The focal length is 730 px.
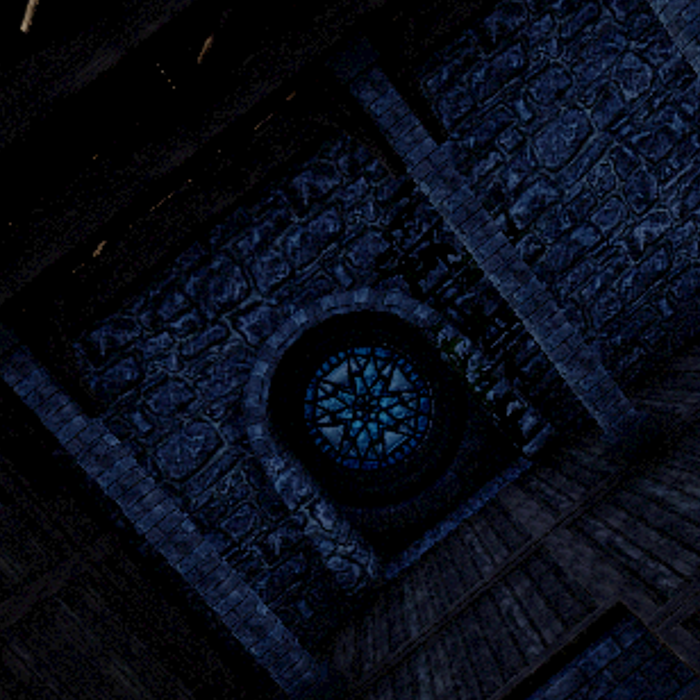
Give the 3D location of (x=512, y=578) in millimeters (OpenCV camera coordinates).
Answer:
(1760, 2482, 7480)

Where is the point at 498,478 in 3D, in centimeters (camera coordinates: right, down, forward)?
(239, 207, 1122)

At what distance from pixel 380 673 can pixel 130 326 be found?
19.5 ft

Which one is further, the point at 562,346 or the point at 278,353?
the point at 278,353

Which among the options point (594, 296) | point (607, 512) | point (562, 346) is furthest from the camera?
point (594, 296)

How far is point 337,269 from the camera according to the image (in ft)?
35.2

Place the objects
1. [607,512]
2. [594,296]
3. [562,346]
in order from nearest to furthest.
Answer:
[607,512] → [562,346] → [594,296]

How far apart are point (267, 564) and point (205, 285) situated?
4.10 metres

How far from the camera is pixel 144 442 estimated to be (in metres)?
10.8

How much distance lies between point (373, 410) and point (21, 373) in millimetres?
5359

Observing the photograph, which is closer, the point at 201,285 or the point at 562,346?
the point at 562,346

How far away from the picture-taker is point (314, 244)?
1073cm

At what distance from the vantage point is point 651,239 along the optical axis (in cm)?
1059

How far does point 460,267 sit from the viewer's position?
1067cm

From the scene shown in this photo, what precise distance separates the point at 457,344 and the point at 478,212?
2869 mm

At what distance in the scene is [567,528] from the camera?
760 cm

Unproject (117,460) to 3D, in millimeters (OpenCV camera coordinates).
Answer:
(-2393, 1202, 7962)

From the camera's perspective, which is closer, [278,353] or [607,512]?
[607,512]

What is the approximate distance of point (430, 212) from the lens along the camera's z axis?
1069cm

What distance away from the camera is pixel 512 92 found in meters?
10.7

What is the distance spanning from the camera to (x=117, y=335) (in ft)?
35.4

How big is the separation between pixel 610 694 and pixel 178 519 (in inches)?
189

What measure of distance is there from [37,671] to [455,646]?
3996 millimetres
